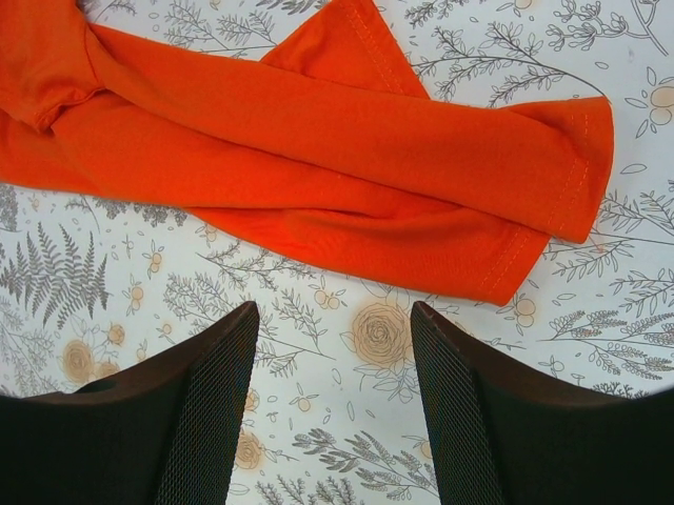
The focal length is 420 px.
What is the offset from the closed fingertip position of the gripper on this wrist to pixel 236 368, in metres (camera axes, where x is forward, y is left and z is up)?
(-0.034, 0.027, -0.012)

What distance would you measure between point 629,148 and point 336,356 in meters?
0.209

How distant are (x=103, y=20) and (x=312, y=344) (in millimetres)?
340

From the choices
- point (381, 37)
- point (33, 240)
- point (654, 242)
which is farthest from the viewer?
point (33, 240)

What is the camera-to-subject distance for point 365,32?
0.867ft

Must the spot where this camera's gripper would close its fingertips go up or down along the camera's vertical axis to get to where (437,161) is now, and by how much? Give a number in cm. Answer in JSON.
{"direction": "up", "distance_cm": 7.4}

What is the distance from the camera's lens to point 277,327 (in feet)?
0.976

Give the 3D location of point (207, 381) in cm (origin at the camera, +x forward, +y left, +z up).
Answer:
(9.2, 2.9, -2.8)

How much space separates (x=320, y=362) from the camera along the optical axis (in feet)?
0.934

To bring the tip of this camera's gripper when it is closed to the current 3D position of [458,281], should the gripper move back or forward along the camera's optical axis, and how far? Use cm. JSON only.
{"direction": "forward", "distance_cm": 9.1}

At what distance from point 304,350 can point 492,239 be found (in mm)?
145

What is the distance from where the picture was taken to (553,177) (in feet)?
0.716

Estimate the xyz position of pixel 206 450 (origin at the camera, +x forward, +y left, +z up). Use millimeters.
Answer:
(92, 29, -43)

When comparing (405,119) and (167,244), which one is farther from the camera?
(167,244)

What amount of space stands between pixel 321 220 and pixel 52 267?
292mm

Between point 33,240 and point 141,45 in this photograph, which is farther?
point 33,240

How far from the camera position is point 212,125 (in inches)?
11.23

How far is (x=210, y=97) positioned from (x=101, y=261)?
181 millimetres

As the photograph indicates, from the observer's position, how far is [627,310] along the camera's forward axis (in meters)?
0.218

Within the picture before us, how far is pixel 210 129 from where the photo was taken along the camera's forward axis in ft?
0.938

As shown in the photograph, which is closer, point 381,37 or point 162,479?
point 162,479

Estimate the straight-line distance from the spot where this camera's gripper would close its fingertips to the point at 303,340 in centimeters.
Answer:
14.7

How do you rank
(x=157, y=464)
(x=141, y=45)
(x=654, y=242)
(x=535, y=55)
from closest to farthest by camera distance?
(x=157, y=464) → (x=654, y=242) → (x=535, y=55) → (x=141, y=45)

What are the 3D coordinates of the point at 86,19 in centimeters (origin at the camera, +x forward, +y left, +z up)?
(37.1, 22.7, 21.6)

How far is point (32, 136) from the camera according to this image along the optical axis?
372 millimetres

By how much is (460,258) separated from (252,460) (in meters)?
0.212

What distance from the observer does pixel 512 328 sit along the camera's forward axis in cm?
23.9
